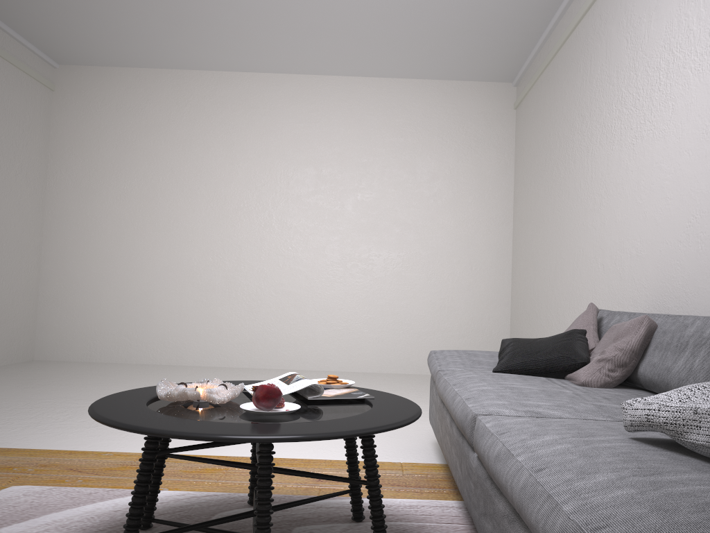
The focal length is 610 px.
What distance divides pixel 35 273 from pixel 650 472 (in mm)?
6798

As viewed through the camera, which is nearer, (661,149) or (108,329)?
(661,149)

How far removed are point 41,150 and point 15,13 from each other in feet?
4.92

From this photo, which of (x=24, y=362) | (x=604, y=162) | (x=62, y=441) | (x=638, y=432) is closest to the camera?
(x=638, y=432)

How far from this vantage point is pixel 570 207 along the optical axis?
4.70 m

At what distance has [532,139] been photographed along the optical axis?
19.5 ft

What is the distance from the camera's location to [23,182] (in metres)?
6.23

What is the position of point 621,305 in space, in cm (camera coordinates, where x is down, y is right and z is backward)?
(22, 144, -365)

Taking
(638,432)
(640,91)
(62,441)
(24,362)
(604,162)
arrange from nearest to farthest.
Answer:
(638,432)
(62,441)
(640,91)
(604,162)
(24,362)

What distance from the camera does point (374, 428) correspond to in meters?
1.50

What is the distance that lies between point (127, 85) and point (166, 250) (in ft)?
6.10

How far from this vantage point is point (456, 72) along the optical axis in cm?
652

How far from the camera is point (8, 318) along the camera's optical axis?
606 cm

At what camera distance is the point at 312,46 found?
5991 mm

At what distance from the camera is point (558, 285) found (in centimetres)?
492

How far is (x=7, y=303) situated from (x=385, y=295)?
376 centimetres

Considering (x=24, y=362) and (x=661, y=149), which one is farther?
(x=24, y=362)

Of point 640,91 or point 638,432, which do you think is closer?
point 638,432

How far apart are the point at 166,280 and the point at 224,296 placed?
0.64 m

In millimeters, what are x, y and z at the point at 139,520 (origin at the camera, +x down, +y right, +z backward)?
(641, -610, -1558)

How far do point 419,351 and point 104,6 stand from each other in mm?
4414

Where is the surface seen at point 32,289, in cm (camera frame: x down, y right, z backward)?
(23, -365, -646)

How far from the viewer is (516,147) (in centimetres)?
665
